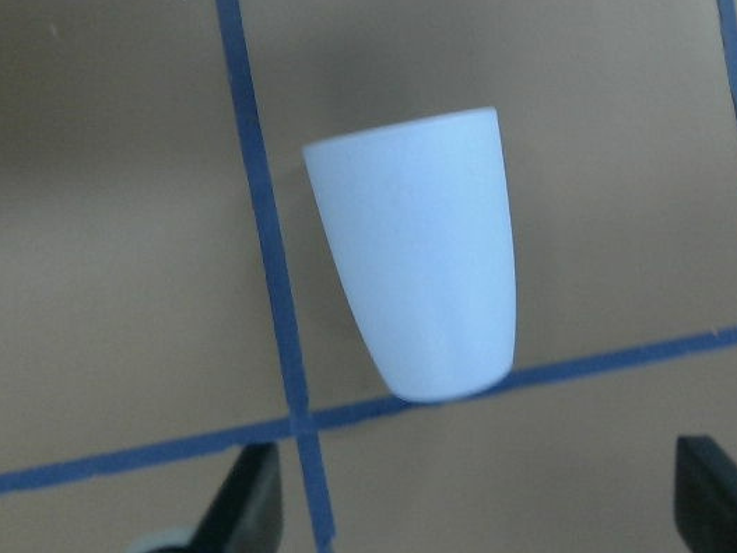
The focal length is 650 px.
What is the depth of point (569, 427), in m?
0.316
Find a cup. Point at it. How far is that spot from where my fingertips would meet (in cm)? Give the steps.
Where the fingertips would meet: at (473, 454), depth ≈ 16.0 cm
Cup: at (411, 193), depth ≈ 23.3 cm
Forward = object depth − fingertip depth = 23.3 − 16.0 = 7.3 cm
Right of the fingertips ≈ -1.7 cm
Down from the fingertips ≈ -6.7 cm
Total distance = √(forward² + right² + down²) = √(7.3² + (-1.7)² + (-6.7)²) = 10.1 cm
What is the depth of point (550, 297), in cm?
31.5
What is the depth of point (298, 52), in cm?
30.0
